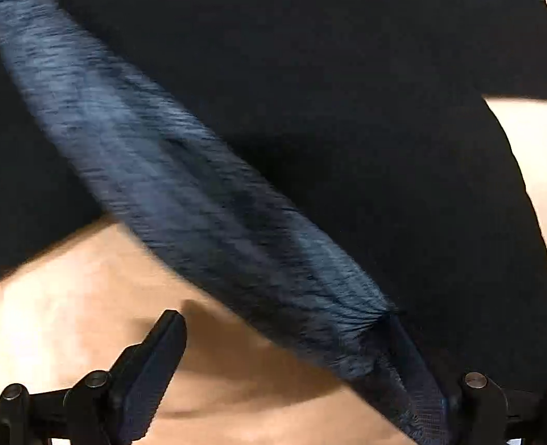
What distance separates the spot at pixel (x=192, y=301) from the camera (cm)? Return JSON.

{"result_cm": 11.1}

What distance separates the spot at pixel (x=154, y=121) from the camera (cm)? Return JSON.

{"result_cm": 10.5}

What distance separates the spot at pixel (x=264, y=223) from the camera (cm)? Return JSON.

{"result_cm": 11.1}

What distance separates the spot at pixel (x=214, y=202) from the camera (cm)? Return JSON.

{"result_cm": 10.7}

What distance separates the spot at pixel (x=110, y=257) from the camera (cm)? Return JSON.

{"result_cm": 10.6}

